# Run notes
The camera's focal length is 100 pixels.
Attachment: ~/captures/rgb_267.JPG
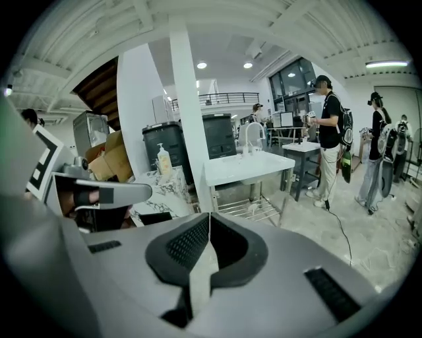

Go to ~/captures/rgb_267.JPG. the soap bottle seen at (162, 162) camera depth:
0.9 metres
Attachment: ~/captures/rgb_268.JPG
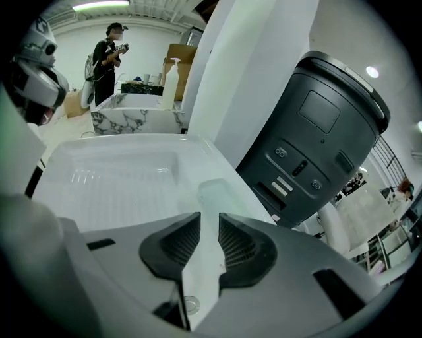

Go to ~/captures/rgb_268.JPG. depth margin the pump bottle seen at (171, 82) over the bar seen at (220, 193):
0.2 metres
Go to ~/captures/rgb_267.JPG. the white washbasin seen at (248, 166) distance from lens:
0.7 metres
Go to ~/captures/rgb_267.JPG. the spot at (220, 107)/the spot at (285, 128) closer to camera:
the spot at (285, 128)
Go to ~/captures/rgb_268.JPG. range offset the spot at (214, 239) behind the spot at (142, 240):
0.1 metres
